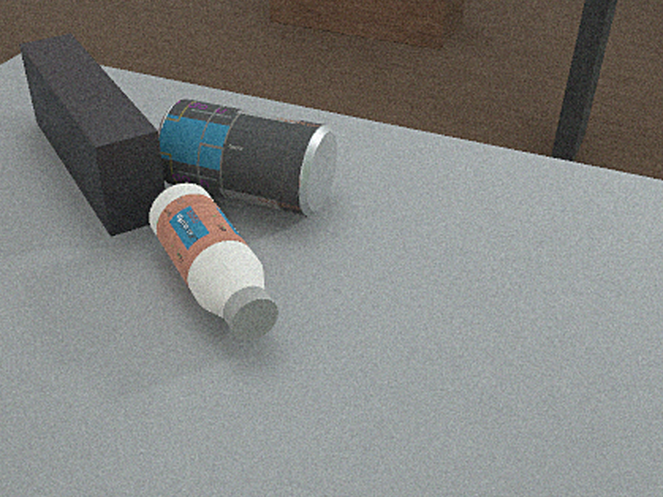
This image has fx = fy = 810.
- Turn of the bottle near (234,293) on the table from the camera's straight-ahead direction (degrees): 29 deg
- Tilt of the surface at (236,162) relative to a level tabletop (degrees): 67 deg
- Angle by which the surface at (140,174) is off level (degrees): 90 deg
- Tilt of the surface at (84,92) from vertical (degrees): 90 deg
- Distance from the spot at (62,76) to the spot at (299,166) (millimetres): 209 mm
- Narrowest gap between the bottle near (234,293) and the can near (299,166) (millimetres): 22 mm
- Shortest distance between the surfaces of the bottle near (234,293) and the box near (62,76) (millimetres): 27 mm
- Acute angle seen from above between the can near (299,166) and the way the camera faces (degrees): 70 deg
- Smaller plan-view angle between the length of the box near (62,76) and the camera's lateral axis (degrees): 59 deg
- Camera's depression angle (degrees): 36 deg
